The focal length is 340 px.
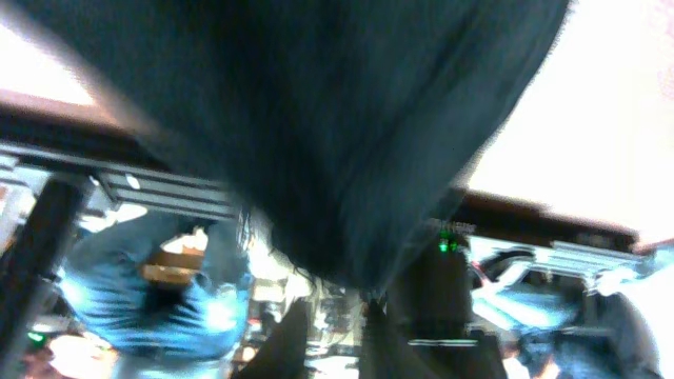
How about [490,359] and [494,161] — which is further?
[494,161]

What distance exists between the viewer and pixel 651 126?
0.581 ft

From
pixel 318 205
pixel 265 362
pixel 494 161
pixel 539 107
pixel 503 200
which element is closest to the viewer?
pixel 265 362

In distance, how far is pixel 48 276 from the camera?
0.653 feet

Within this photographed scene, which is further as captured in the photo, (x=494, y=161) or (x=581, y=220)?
(x=581, y=220)

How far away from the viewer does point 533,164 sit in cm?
21.2

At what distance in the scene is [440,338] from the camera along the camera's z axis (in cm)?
21.9

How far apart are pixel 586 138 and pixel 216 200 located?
0.23m

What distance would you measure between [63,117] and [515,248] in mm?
310

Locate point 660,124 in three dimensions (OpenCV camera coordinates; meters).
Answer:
(0.169, -0.033, 0.175)

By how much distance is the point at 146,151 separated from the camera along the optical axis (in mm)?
205

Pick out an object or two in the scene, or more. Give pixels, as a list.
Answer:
- black T-shirt [325,125]

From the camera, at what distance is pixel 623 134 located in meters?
0.18

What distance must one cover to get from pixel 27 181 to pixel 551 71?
292 mm

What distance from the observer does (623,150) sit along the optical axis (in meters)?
0.20

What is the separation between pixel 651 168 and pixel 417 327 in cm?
17.6

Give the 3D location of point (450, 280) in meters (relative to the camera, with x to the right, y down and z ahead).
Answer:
(0.078, 0.062, 0.228)

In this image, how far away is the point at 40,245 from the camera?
197 mm
